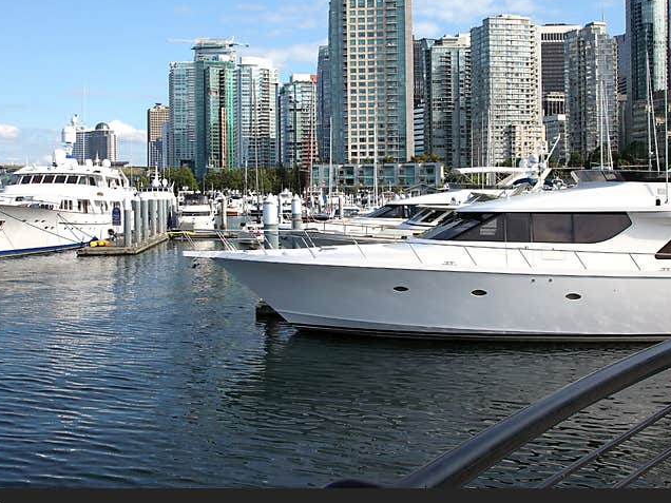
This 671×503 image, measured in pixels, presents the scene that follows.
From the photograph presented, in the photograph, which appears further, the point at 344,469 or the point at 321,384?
the point at 321,384

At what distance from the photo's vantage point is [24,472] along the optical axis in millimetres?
9811

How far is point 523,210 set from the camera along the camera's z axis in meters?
16.7

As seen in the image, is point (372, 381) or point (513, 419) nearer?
point (513, 419)

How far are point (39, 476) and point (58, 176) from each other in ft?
129

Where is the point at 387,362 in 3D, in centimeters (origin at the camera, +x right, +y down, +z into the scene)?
(99, 210, 1525)

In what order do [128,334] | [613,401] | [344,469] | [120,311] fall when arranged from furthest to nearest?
1. [120,311]
2. [128,334]
3. [613,401]
4. [344,469]

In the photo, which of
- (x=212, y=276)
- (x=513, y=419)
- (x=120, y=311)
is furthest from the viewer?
(x=212, y=276)

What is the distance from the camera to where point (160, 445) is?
10.8m

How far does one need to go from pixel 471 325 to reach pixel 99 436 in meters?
7.91

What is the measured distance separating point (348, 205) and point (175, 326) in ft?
194

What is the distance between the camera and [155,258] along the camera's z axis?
38.9 m

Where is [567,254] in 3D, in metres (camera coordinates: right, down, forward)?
(4.63, 0.06, 16.14)

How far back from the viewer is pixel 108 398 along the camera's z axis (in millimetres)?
13325

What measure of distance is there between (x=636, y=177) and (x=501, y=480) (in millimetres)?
10227

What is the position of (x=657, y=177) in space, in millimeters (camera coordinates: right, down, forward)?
(7071, -1628, 17755)

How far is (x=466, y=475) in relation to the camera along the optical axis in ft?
6.61

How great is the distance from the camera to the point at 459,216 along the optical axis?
58.4 feet

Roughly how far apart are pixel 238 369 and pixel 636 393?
7064 mm

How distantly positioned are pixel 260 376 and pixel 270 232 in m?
10.9

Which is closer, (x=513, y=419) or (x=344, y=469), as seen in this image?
(x=513, y=419)

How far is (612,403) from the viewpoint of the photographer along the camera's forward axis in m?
12.6

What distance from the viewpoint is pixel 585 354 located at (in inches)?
628
